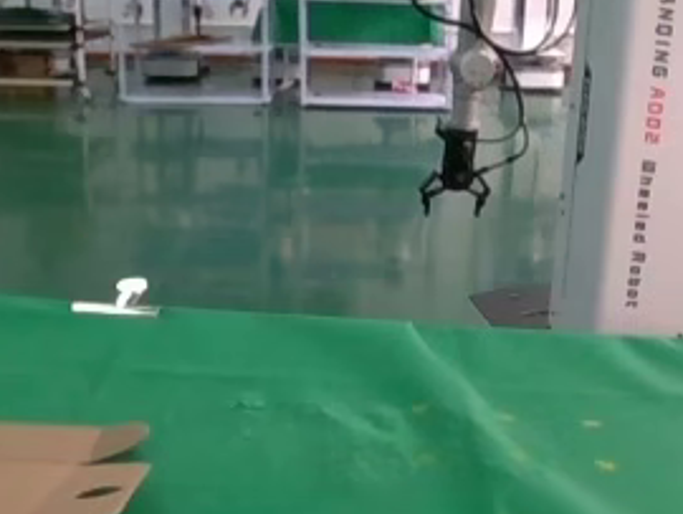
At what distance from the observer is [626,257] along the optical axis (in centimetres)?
157.4

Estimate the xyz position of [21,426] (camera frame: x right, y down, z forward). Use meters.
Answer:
(-0.209, 0.111, 0.644)

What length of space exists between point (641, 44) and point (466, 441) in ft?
3.242

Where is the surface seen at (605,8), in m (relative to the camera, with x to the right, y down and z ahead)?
(0.399, -0.374, 1.508)

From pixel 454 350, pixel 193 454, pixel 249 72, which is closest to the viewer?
pixel 193 454

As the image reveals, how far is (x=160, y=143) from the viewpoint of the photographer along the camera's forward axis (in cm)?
486.8

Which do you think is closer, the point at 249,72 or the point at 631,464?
the point at 631,464

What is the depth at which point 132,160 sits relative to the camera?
452.1cm

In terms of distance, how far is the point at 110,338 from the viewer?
79.1 centimetres

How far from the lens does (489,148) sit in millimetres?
2222

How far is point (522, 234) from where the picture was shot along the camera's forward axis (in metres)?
3.613

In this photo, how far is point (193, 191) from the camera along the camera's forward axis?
4086 mm

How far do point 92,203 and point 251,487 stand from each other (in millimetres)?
3405

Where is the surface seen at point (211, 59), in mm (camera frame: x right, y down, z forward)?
(-792, -1195, 6050)

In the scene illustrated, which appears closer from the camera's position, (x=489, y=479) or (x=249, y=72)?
(x=489, y=479)

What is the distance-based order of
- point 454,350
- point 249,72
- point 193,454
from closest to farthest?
point 193,454 → point 454,350 → point 249,72

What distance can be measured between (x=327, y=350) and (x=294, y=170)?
3650mm

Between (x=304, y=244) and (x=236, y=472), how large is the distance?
287.4 centimetres

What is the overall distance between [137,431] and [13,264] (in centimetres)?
271.7

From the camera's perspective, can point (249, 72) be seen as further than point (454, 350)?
Yes

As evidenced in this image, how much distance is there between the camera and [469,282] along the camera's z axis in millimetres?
3147

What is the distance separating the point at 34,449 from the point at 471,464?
0.273 meters

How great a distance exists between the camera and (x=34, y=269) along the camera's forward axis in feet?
10.291
